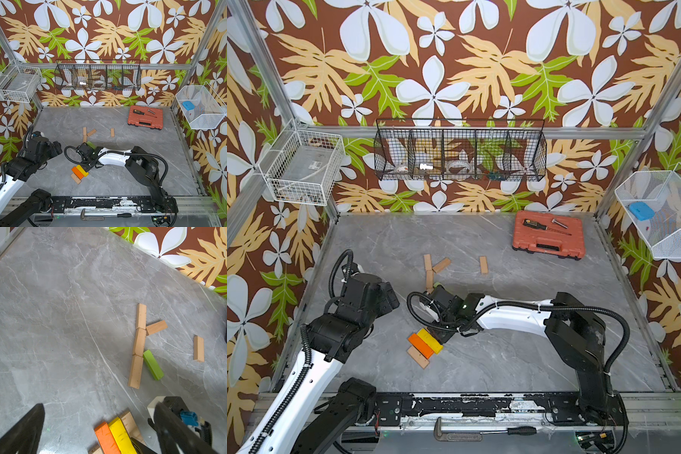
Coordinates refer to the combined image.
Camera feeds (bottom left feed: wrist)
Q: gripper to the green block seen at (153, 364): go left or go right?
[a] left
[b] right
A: b
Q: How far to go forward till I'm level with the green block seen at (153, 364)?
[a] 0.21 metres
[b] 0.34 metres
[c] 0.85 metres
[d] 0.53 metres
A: a
